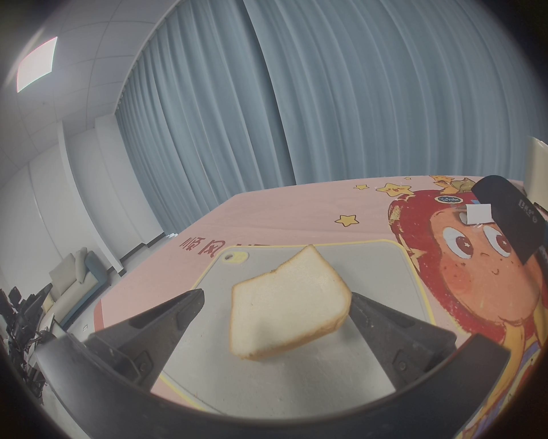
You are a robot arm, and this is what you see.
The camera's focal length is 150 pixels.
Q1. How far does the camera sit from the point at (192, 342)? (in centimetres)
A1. About 10.5 centimetres

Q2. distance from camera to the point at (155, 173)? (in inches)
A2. About 68.7 inches

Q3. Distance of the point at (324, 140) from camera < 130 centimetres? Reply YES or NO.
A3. YES

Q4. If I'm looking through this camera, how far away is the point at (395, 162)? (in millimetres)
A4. About 647 millimetres

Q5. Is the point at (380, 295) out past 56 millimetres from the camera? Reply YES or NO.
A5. YES

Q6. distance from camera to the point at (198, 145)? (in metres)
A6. About 1.180 metres

